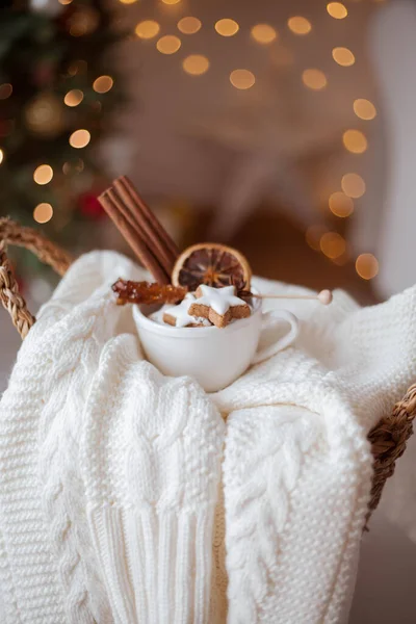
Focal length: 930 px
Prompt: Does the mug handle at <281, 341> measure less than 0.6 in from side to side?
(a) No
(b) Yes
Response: (a) No

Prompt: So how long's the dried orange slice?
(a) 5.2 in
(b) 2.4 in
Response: (b) 2.4 in

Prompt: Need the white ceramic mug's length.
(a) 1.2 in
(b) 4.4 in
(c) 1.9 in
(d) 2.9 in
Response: (b) 4.4 in

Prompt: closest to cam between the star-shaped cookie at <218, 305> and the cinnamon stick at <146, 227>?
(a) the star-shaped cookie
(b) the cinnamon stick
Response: (a) the star-shaped cookie

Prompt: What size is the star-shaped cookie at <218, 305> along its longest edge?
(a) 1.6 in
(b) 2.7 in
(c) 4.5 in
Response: (a) 1.6 in

